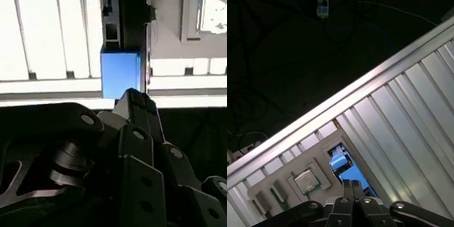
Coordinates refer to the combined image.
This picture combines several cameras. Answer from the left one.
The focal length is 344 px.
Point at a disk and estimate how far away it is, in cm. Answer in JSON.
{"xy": [119, 74], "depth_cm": 17.9}
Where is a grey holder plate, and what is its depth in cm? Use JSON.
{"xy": [176, 48], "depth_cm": 32.3}
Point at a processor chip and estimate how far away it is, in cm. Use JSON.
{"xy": [220, 12], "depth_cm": 29.2}
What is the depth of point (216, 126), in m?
1.333
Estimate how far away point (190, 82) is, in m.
0.348
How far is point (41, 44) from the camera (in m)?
0.337
